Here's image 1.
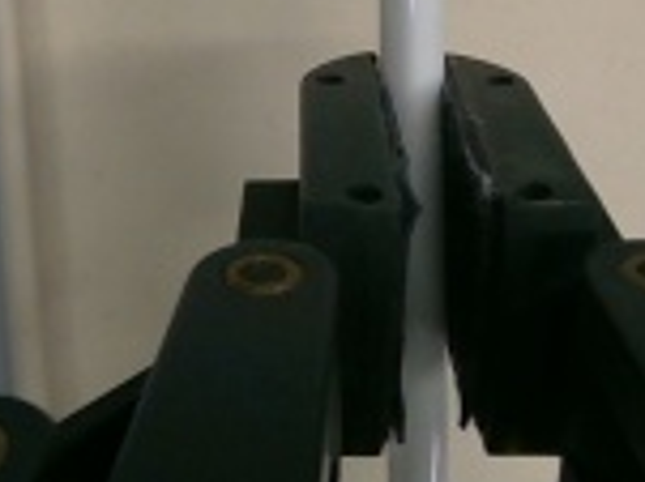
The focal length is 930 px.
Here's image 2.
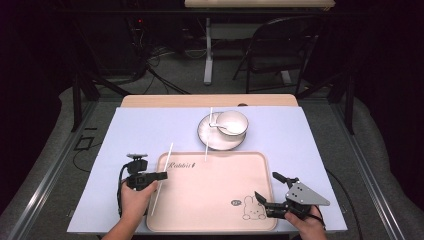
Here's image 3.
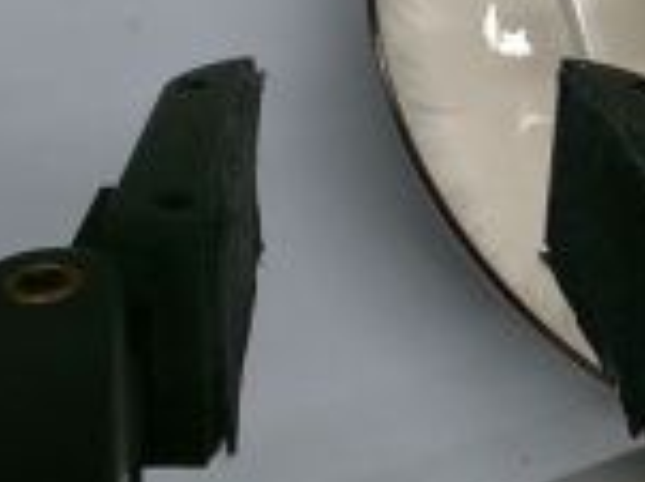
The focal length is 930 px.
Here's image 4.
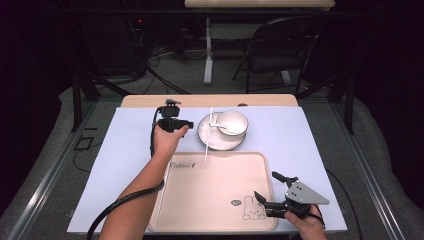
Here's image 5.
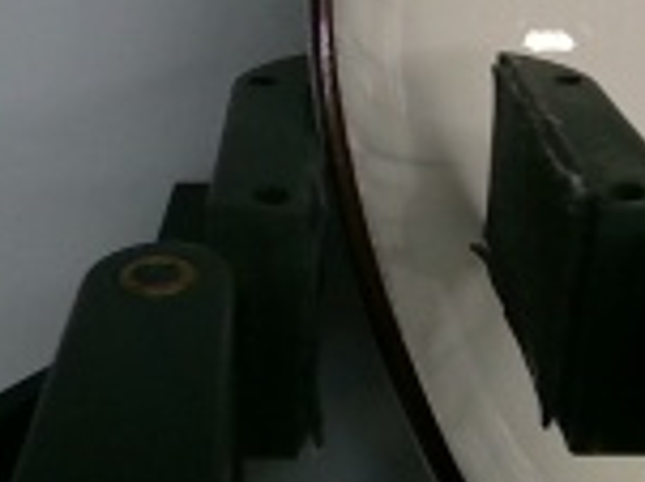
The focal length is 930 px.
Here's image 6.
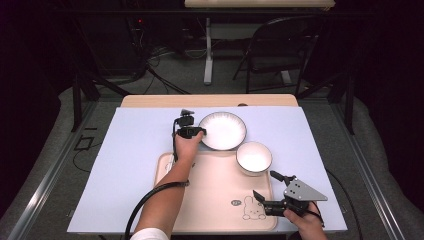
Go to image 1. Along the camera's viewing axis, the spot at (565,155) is 8.4 centimetres out.
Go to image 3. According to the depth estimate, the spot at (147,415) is 8.2 centimetres from the camera.
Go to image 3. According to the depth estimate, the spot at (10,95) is 19.2 centimetres from the camera.
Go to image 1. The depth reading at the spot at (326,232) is 7.8 centimetres.
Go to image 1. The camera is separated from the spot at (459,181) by 8.9 centimetres.
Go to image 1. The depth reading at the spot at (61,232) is 11.7 centimetres.
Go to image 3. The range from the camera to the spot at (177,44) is 20.3 centimetres.
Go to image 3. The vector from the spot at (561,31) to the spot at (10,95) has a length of 12.7 centimetres.
